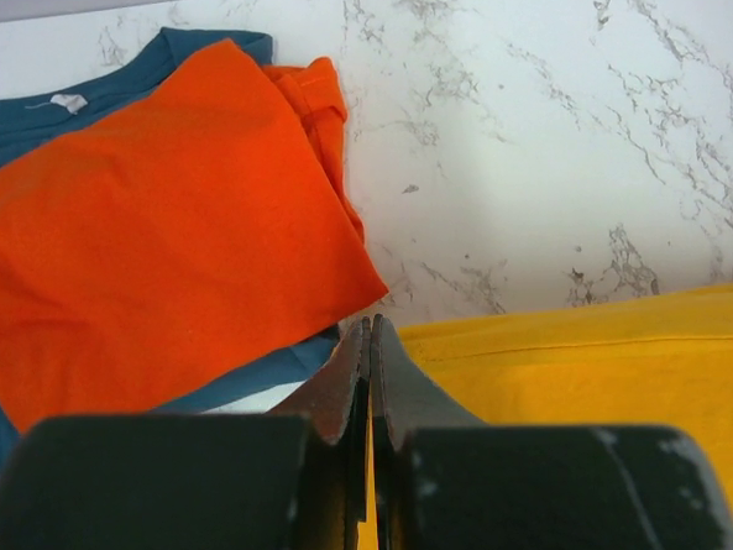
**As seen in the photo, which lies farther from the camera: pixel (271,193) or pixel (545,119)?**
Pixel (545,119)

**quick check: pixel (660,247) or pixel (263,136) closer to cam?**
Pixel (263,136)

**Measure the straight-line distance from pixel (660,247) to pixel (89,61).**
43.8 cm

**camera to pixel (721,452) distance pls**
24.4 cm

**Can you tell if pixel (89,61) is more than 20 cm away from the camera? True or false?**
True

